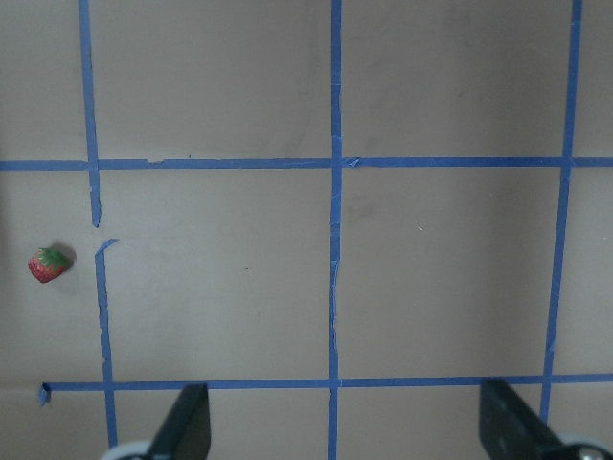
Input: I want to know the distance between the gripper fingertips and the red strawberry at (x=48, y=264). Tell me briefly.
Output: Approximately 38.2 cm.
